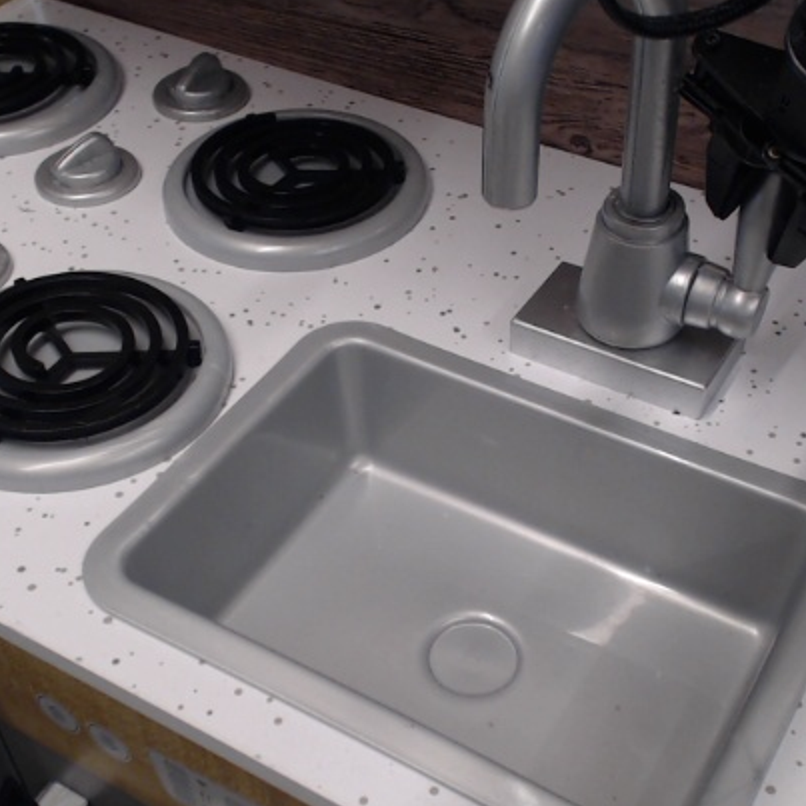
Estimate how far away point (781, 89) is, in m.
0.39
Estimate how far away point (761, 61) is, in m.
0.42
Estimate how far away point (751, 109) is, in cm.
41.4
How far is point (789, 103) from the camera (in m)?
0.40
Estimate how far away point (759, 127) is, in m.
0.43
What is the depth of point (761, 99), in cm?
41.4
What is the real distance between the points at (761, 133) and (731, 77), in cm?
2.5
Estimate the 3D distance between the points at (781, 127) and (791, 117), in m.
0.008
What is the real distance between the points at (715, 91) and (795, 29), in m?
0.07
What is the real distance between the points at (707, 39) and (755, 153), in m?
0.04
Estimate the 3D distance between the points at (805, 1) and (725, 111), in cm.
6.5
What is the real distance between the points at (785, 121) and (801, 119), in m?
0.008
